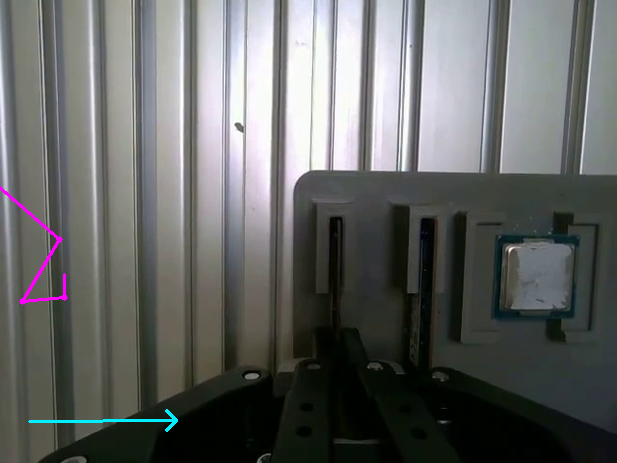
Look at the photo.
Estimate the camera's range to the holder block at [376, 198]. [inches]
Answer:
6.6 inches from the camera.
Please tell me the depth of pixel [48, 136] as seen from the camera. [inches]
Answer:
Looks like 6.7 inches.
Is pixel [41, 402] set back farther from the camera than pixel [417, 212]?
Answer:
Yep.
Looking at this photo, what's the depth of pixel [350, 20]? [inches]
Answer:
The depth is 6.7 inches.
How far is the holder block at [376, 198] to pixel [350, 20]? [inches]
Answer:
Best guess: 3.2 inches.
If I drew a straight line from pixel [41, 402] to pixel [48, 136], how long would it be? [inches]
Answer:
It's about 4.9 inches.
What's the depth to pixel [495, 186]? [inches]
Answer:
Close to 6.7 inches.
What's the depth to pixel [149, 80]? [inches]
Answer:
Roughly 6.6 inches.
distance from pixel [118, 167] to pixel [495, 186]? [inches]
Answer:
Approximately 6.7 inches.
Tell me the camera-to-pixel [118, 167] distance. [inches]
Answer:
6.8 inches from the camera.
